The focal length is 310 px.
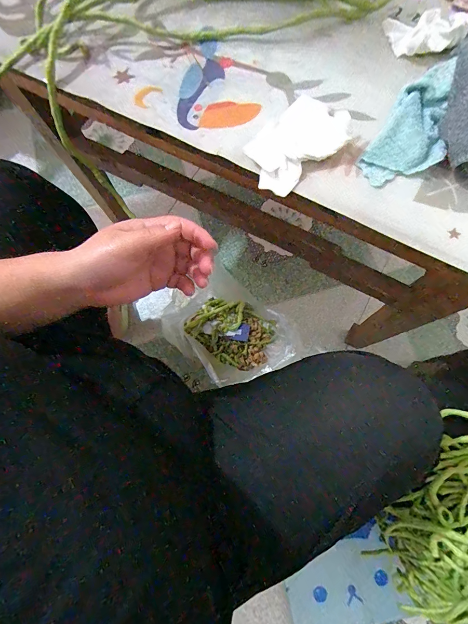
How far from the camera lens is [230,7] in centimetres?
35.8

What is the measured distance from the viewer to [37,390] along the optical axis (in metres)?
0.310

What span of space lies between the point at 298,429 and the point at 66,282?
0.318 meters

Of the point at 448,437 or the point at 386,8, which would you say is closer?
the point at 386,8

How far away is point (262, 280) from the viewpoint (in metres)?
0.820

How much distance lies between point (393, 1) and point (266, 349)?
62.6 centimetres

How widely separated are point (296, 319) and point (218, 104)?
0.547 m

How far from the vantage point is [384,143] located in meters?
0.298

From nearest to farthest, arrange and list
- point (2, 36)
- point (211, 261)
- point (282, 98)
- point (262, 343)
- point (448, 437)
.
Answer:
point (211, 261)
point (282, 98)
point (2, 36)
point (448, 437)
point (262, 343)

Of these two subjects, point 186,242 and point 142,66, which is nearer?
point 186,242

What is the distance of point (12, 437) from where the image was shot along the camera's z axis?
11.85 inches

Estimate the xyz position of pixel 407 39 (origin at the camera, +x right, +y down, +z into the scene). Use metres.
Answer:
(0.190, -0.297, 0.324)

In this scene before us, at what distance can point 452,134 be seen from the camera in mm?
275

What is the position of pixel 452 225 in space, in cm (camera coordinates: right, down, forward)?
(20.6, -8.1, 28.1)

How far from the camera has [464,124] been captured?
269 mm

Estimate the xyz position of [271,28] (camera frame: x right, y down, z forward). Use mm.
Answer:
(43, -323, 345)

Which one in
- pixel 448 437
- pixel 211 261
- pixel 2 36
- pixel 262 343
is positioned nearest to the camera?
pixel 211 261

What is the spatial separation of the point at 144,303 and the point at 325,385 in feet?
1.724

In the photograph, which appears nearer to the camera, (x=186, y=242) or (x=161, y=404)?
(x=186, y=242)

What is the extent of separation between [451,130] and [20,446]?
1.640 feet

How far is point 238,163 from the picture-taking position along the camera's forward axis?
0.312 m

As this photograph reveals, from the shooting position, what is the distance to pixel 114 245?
9.97 inches

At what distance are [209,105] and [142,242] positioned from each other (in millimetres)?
185
